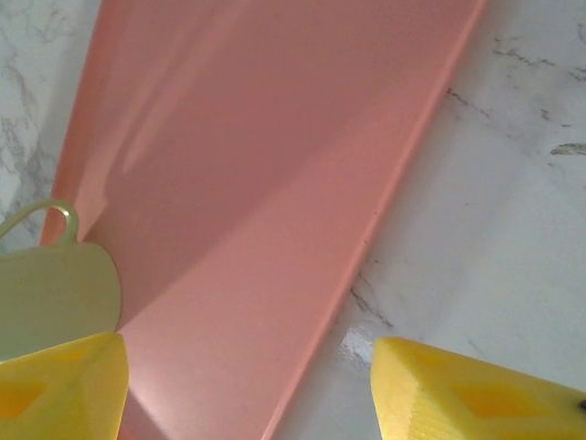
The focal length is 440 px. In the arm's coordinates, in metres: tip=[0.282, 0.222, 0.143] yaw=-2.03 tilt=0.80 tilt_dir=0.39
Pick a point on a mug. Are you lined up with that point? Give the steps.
Mug: at (10, 305)
Spot straight below the gripper: (430, 283)
Gap right in the image: about -0.236 m
Gap up in the image: about -0.028 m
Image right, in the arm's axes = (cos(yaw), sin(yaw)) = (cos(-2.03), sin(-2.03)) = (-0.443, -0.896)
Image up, in the arm's axes = (-sin(yaw), cos(yaw)) = (0.896, -0.443)
Move = gap right * image right + gap up * image up = -0.236 * (-0.443, -0.896) + (-0.028) * (0.896, -0.443) = (0.079, 0.224) m
Target = tip + move = (0.282, 0.222) + (0.079, 0.224) = (0.361, 0.446) m
Length of the move = sqrt(0.079^2 + 0.224^2) = 0.238 m
Lined up (within 0.02 m)? 0.238 >= 0.02, so no
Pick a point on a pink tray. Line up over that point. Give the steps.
Pink tray: at (271, 61)
Spot straight below the gripper: (430, 283)
Gap right in the image: about -0.082 m
Gap up in the image: about 0.118 m
Image right, in the arm's axes = (cos(yaw), sin(yaw)) = (cos(-2.03), sin(-2.03)) = (-0.443, -0.896)
Image up, in the arm's axes = (-sin(yaw), cos(yaw)) = (0.896, -0.443)
Move = gap right * image right + gap up * image up = -0.082 * (-0.443, -0.896) + 0.118 * (0.896, -0.443) = (0.142, 0.021) m
Target = tip + move = (0.282, 0.222) + (0.142, 0.021) = (0.424, 0.243) m
Length of the move = sqrt(0.142^2 + 0.021^2) = 0.144 m
Already lined up (within 0.02 m)? 0.144 >= 0.02, so no
